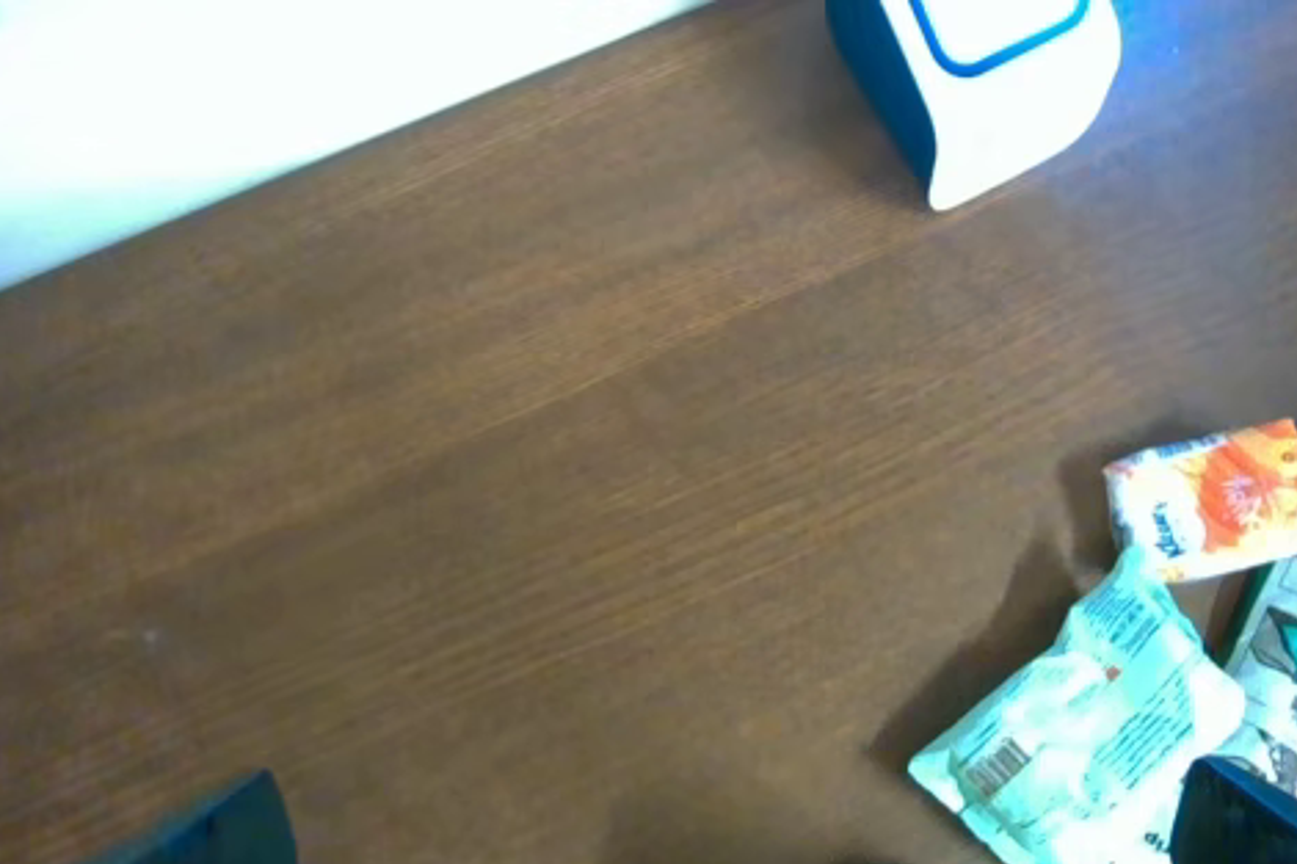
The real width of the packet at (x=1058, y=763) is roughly 67 mm.
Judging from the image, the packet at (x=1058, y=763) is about 111 mm long.
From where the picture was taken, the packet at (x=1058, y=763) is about 340 mm away.
